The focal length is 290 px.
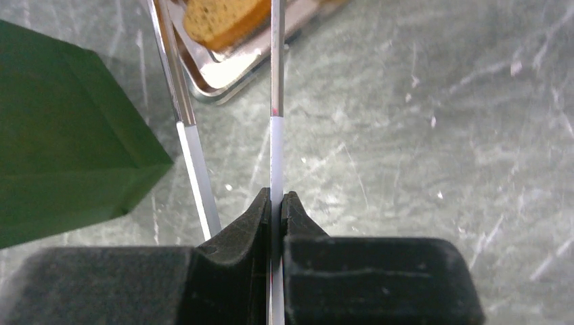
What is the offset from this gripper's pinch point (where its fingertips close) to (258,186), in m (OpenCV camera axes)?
(-0.033, 0.010, 0.183)

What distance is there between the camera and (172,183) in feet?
1.224

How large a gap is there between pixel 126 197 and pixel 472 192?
0.374 metres

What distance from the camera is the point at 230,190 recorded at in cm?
34.4

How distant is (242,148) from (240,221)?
0.240 m

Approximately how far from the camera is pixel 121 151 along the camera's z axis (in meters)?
0.310

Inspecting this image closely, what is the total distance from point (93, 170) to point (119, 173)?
0.110 feet

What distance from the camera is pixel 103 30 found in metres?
0.401

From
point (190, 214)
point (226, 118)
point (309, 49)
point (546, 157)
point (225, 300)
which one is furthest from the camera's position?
point (190, 214)

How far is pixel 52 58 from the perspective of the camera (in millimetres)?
325

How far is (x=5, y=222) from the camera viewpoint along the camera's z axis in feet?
0.768

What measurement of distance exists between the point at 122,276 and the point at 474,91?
0.294 metres

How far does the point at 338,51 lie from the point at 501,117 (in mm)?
157

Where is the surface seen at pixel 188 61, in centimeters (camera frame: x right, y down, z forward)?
(-12.4, -11.9, 35.0)

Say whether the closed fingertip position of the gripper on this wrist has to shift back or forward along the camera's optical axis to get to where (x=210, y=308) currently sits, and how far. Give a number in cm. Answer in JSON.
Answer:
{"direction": "back", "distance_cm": 10.7}

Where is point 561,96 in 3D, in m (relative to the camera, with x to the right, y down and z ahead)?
(0.216, -0.052, 0.233)

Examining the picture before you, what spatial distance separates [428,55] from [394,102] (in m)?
0.050

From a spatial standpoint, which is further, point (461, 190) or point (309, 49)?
point (309, 49)

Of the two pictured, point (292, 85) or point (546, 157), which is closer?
point (546, 157)

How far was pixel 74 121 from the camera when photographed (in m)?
0.284

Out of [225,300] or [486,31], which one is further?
[486,31]

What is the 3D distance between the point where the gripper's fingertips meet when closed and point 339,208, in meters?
0.163

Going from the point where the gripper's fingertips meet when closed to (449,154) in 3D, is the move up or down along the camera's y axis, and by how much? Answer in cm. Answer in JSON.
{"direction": "up", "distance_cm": 2.4}

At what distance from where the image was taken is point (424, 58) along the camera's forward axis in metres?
0.266

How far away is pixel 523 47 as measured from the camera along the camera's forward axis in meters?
0.240

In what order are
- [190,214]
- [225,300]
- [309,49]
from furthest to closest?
1. [190,214]
2. [309,49]
3. [225,300]

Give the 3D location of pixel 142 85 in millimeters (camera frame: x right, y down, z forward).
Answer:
(-196, -99, 382)
